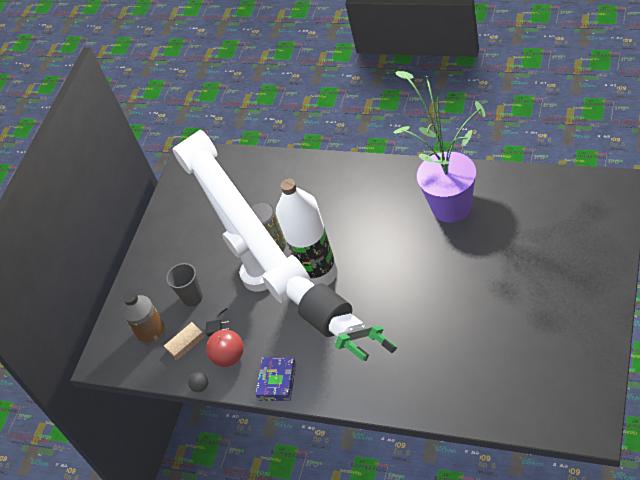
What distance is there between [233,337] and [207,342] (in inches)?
2.37

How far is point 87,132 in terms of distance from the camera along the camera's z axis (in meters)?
2.482

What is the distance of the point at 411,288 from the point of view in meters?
2.230

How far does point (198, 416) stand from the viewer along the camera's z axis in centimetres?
310.1

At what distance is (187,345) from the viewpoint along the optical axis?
2235mm

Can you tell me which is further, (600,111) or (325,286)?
(600,111)

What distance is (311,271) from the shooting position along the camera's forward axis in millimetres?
2229

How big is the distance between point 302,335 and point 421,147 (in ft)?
4.994

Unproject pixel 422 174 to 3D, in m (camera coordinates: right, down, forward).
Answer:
(0.228, -0.146, 2.266)

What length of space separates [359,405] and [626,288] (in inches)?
23.91

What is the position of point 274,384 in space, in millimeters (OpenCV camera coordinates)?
(-95, 301, 2119)

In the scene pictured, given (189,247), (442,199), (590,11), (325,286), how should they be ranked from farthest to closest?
(590,11) → (189,247) → (442,199) → (325,286)

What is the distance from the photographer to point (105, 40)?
430.8 centimetres

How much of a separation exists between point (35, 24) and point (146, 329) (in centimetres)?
266.7

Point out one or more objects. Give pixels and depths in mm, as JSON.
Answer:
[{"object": "box", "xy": [276, 379], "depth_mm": 2125}, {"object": "bottle", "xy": [306, 233], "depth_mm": 2127}]

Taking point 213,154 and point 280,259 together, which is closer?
point 280,259

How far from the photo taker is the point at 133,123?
3959mm

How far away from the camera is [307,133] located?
147.10 inches
